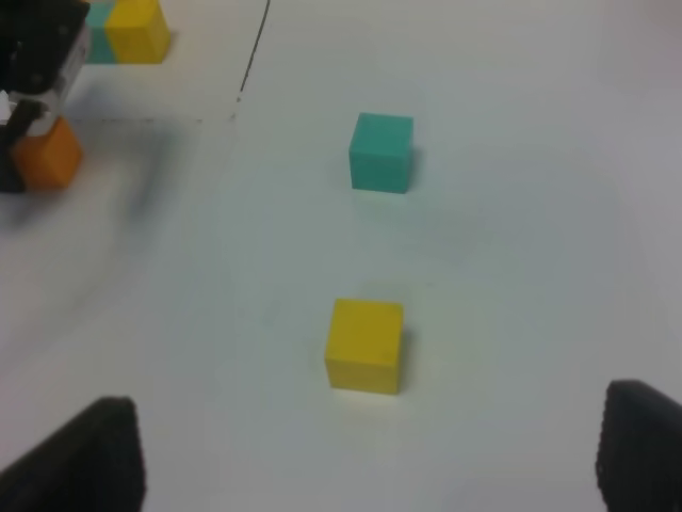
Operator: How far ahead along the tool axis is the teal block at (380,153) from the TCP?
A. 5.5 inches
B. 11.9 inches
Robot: B
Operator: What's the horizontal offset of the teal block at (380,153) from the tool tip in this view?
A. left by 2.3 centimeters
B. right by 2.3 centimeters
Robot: B
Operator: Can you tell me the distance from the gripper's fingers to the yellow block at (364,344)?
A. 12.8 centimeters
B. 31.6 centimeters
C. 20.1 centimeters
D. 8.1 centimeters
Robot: C
